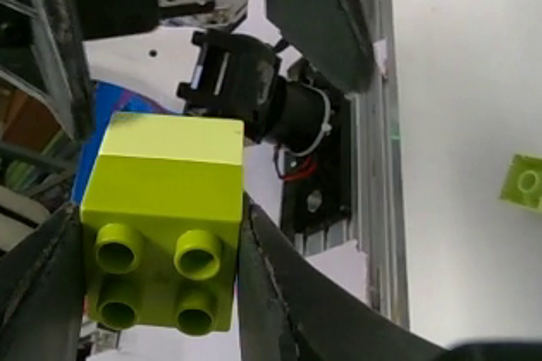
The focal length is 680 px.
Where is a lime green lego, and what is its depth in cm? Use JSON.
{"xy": [164, 195], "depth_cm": 13.5}
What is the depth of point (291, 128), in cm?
60.3
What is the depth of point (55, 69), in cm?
16.6
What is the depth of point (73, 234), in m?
0.122
